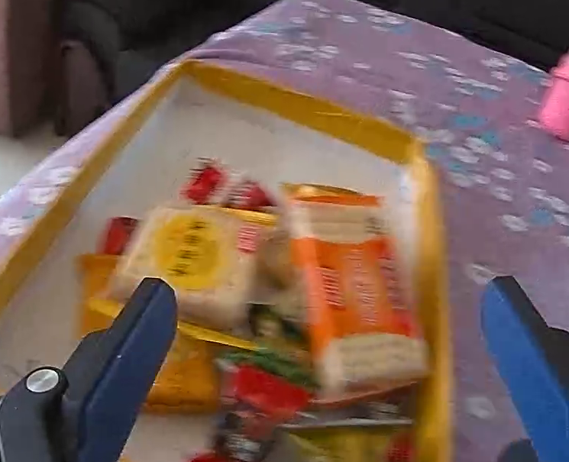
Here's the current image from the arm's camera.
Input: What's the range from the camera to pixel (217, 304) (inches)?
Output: Approximately 9.0 in.
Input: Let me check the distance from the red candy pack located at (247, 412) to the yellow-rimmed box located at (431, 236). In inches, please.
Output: Approximately 6.9 in.
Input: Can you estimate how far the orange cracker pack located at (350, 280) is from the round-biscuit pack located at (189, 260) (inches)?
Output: Approximately 3.4 in.
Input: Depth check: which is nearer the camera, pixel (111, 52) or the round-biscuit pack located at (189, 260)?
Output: The round-biscuit pack located at (189, 260).
